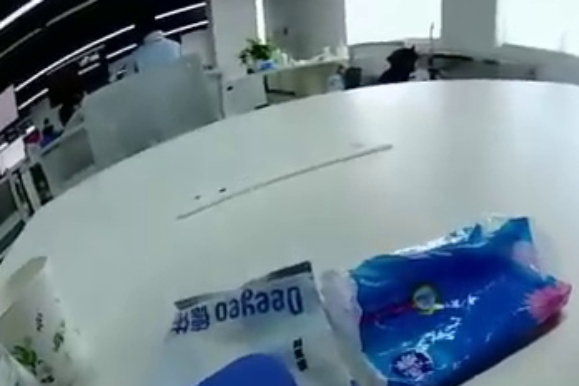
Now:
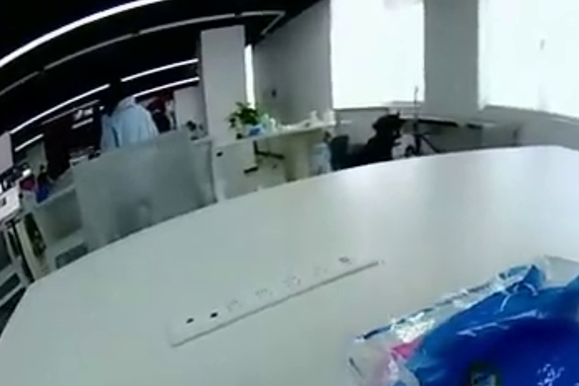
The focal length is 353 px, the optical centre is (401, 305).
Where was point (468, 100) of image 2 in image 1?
[485, 38]
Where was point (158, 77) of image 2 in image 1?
[166, 22]
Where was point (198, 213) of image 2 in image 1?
[207, 128]
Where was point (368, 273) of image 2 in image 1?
[374, 157]
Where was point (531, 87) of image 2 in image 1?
[550, 28]
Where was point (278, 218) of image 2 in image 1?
[291, 121]
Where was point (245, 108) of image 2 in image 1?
[256, 45]
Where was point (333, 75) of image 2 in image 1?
[347, 13]
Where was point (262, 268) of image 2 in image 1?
[273, 155]
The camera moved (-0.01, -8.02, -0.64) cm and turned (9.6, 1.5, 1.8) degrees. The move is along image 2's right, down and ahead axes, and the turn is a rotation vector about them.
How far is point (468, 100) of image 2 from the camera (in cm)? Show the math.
In image 1: (485, 38)
Lens distortion: too large to triangulate
Estimated depth ≈ 246.6 cm
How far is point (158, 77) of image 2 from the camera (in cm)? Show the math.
In image 1: (166, 22)
Lens distortion: too large to triangulate
Estimated depth ≈ 384.3 cm
